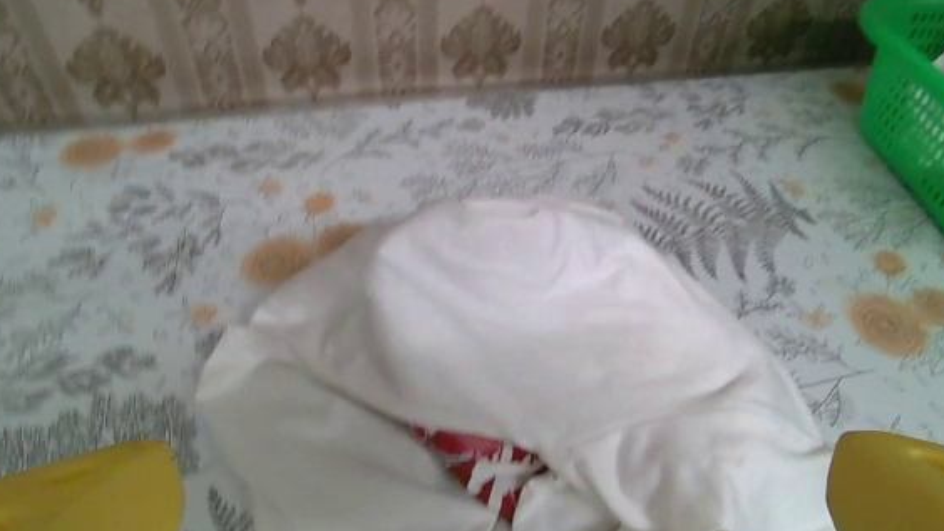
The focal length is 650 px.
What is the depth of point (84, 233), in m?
0.400
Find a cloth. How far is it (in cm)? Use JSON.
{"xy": [528, 325], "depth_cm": 29.5}
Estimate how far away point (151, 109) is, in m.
0.518
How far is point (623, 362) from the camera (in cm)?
29.0
